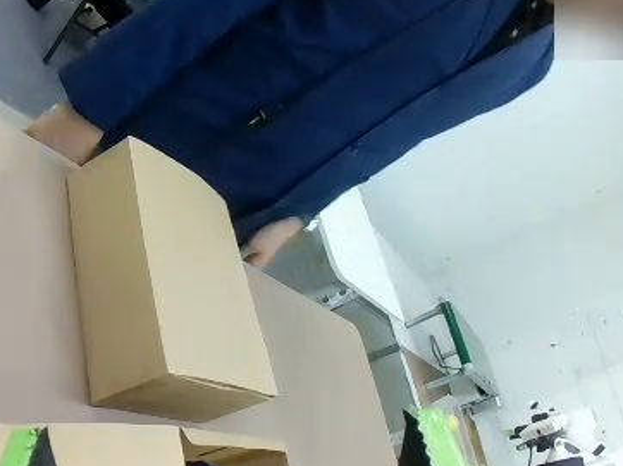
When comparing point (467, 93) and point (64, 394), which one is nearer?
point (64, 394)

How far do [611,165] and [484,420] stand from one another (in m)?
1.642

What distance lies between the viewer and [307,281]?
66.15 inches

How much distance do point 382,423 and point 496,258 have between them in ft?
8.899

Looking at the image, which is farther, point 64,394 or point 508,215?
point 508,215

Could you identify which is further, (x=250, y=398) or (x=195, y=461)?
(x=250, y=398)

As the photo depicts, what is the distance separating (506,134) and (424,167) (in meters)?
0.482

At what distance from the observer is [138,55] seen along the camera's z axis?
0.659m

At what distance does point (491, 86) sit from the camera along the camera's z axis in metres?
0.792

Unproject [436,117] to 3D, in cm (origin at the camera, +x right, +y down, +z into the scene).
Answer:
(16.9, -15.3, 81.8)

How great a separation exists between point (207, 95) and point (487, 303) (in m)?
3.170

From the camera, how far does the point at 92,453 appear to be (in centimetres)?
37.2

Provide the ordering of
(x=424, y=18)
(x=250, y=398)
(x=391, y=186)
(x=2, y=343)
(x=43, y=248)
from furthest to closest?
(x=391, y=186) > (x=424, y=18) > (x=250, y=398) > (x=43, y=248) > (x=2, y=343)

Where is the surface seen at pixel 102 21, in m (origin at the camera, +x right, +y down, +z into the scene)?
(-0.847, -0.895, 2.399)

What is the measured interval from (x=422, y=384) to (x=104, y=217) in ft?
5.838

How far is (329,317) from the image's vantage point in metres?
1.167

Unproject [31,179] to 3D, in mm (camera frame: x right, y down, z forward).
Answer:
(-256, -52, 534)

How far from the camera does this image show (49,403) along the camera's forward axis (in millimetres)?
441

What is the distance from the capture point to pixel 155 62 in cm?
66.7

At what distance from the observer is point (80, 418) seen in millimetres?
466

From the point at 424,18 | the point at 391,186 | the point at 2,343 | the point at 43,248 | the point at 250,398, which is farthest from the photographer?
the point at 391,186

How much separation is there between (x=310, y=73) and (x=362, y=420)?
65.2 centimetres

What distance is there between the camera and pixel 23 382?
0.426 metres
